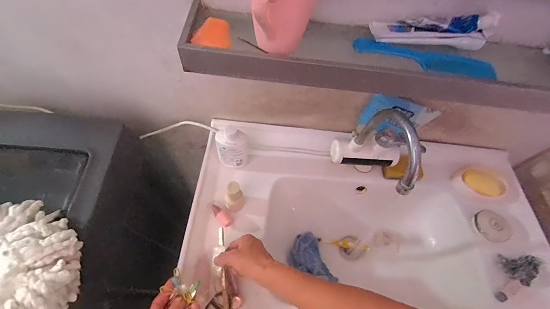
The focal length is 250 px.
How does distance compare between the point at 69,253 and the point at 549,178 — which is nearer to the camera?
the point at 69,253

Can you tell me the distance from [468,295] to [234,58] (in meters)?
0.687

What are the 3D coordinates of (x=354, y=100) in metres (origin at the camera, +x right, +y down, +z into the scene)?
(0.178, -0.120, 0.564)

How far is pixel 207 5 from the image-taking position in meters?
0.403

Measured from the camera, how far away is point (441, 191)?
635 millimetres

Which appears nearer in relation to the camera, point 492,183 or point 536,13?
point 536,13

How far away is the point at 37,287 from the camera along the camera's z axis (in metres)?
0.335

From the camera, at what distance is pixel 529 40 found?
480mm

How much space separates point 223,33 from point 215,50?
0.035 metres

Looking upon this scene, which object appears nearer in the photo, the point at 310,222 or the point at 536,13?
the point at 536,13

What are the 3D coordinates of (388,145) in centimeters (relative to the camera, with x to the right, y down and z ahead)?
(24.8, -1.9, 55.1)

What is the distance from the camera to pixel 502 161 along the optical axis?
0.653m

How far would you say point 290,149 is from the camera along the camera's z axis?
2.167ft

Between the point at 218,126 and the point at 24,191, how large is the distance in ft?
1.278

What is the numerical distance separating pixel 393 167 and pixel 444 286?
11.68 inches

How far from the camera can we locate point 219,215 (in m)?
0.541

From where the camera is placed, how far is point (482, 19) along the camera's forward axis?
13.99 inches

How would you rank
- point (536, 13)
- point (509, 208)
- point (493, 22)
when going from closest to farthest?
point (493, 22)
point (536, 13)
point (509, 208)

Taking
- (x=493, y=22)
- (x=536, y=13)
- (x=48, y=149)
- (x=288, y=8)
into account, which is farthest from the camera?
(x=48, y=149)

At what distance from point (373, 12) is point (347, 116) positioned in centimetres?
25.5

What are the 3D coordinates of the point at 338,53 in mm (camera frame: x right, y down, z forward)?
(104, -164, 410)

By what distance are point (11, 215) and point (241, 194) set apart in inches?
14.83

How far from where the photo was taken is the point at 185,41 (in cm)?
33.9
